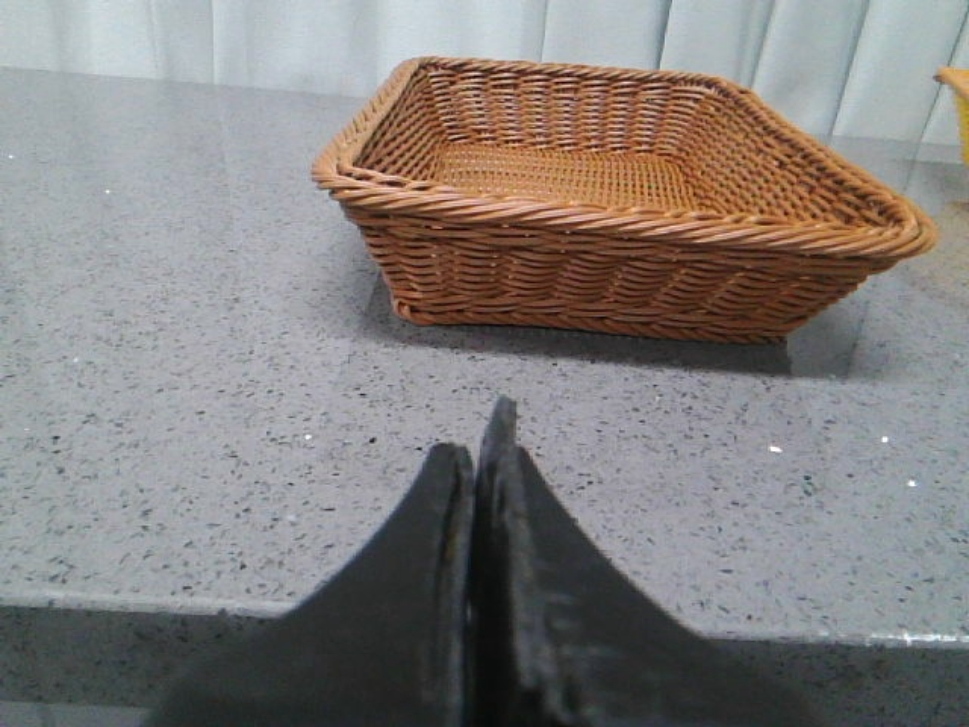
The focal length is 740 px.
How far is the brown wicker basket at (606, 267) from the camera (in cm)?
28.1
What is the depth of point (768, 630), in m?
0.189
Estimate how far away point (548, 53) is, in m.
0.722
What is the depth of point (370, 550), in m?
0.084
